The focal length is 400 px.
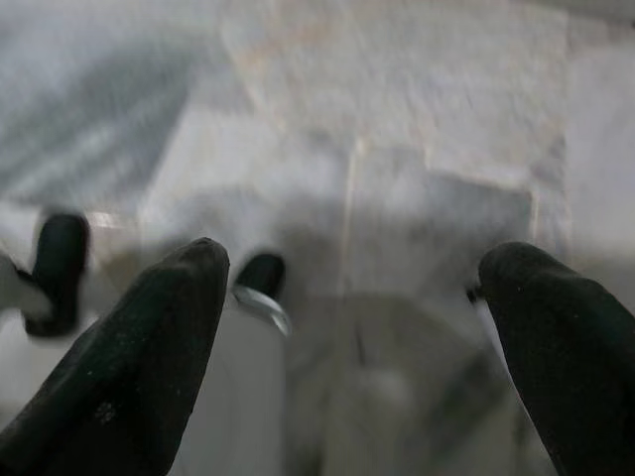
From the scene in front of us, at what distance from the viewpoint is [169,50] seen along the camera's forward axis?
0.638 meters

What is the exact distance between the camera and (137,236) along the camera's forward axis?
62.0 centimetres

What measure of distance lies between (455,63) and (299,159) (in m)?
0.313

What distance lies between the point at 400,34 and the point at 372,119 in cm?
15.5

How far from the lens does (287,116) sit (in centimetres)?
64.7

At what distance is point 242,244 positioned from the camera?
2.073ft

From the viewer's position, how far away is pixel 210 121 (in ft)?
2.088

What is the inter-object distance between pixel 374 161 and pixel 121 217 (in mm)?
408

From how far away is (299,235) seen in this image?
64.0 centimetres

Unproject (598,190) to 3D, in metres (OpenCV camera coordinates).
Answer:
(0.487, -0.072, 0.688)

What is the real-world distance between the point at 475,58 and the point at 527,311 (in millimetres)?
713

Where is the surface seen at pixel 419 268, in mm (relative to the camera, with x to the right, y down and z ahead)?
(167, 58, 654)

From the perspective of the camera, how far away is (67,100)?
2.040ft

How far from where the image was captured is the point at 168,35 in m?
0.639

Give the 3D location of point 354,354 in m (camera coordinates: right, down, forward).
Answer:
(0.060, 0.194, 0.638)

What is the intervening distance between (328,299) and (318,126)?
0.280m

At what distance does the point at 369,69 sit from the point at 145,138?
1.239 feet

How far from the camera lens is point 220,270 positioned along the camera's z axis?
9.5 cm
